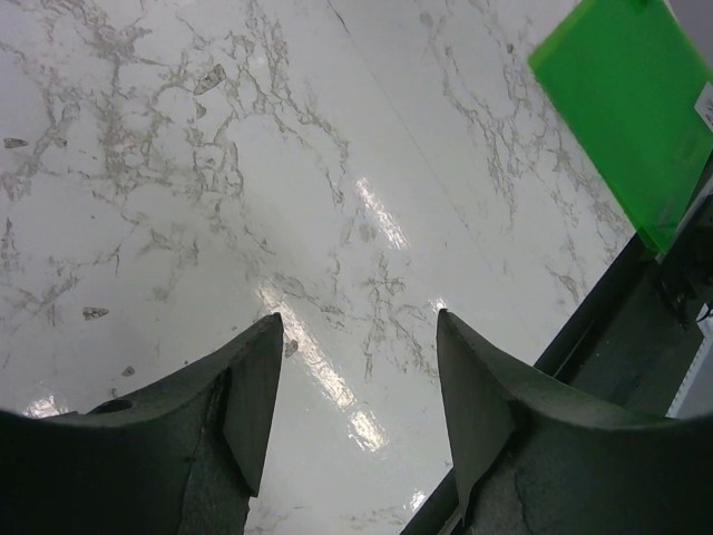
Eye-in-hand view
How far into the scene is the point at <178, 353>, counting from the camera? 23.0 centimetres
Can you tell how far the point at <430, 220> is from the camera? 32.5 centimetres
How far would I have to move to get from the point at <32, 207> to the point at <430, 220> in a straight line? 24.0 centimetres
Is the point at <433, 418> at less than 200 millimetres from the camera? Nope
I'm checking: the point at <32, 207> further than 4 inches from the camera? Yep
